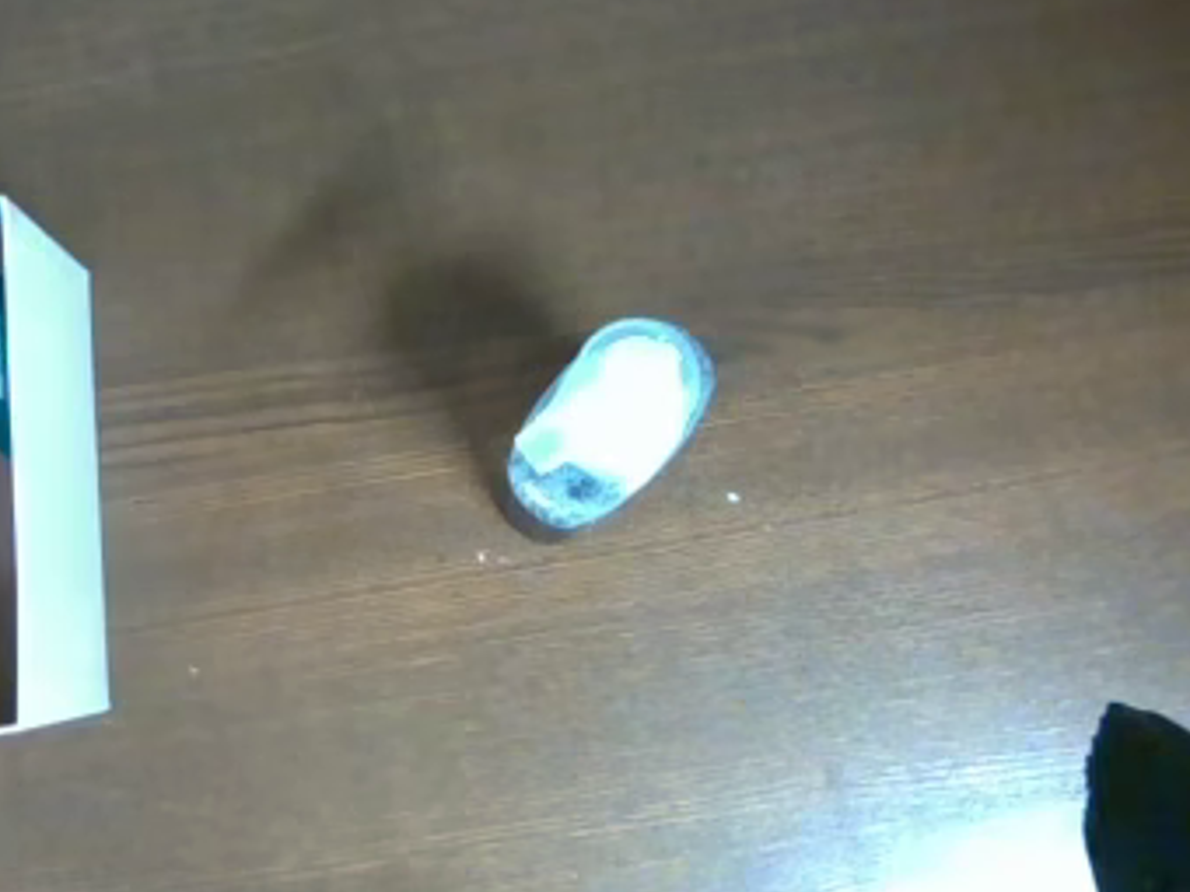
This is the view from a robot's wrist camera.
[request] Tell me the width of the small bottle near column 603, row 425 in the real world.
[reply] I'd estimate 4.3 centimetres.
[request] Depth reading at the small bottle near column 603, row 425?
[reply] 33.0 centimetres from the camera.
